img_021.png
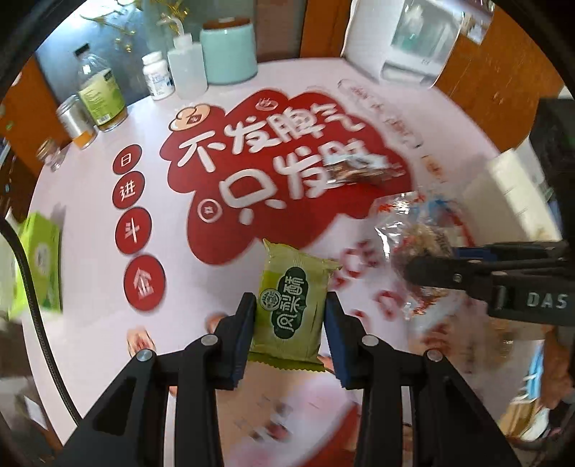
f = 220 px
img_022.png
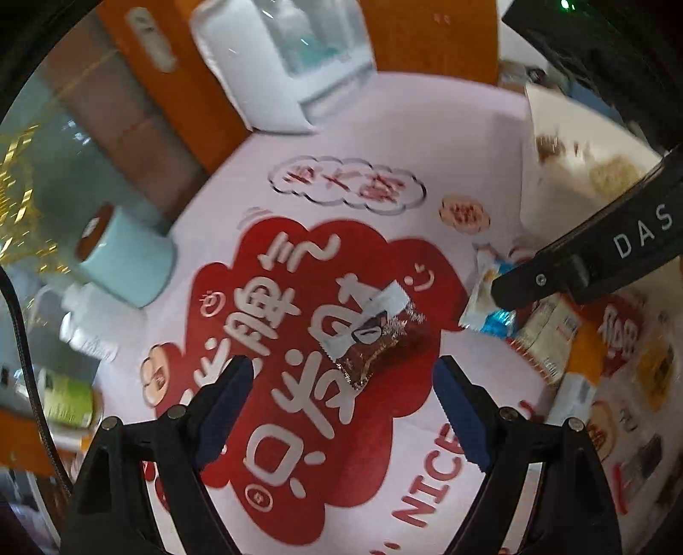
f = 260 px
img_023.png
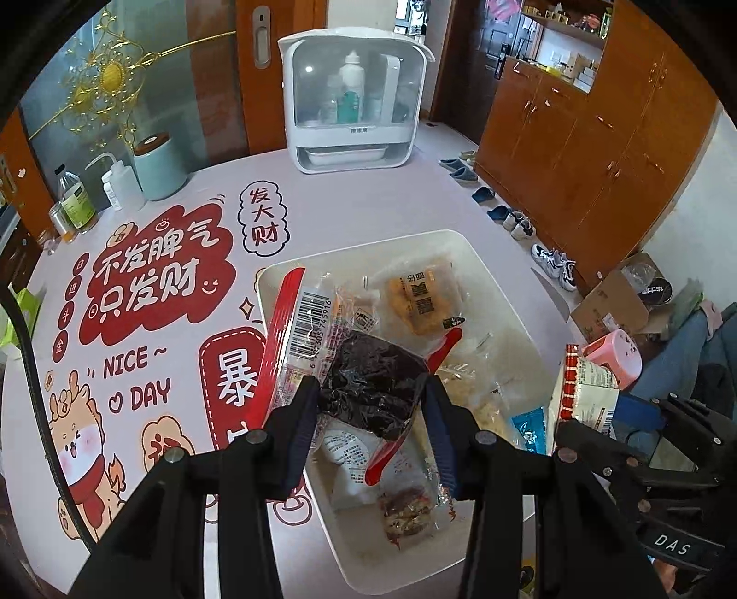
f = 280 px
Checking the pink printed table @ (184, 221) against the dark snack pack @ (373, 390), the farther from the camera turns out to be the pink printed table.
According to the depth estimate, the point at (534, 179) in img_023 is 146.5 centimeters from the camera.
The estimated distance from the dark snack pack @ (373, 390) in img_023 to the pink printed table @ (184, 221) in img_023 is 50.9 centimeters.
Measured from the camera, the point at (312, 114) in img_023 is 41.1 centimeters away.
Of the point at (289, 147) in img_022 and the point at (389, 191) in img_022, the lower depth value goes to the point at (389, 191) in img_022.
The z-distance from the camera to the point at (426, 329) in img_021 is 19.4 centimeters.
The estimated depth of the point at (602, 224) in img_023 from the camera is 111.0 centimeters.
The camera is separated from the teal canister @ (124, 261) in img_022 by 24.0 centimeters.
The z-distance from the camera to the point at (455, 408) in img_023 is 9.0 centimeters.
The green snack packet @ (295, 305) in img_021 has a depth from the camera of 10.9 centimeters.
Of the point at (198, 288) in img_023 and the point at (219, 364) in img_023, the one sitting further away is the point at (198, 288) in img_023.
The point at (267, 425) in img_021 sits 15.1 centimeters from the camera.
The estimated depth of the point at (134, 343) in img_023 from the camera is 29.8 centimeters.
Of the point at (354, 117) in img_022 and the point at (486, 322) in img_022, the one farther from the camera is the point at (354, 117) in img_022.
